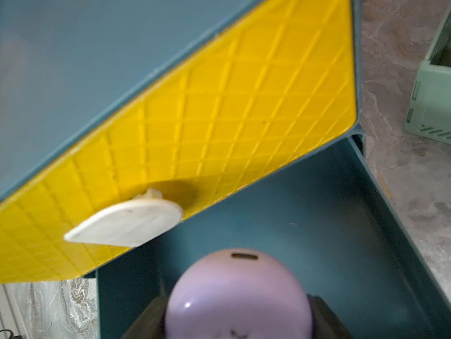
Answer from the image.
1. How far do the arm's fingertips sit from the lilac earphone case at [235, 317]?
approximately 2.5 cm
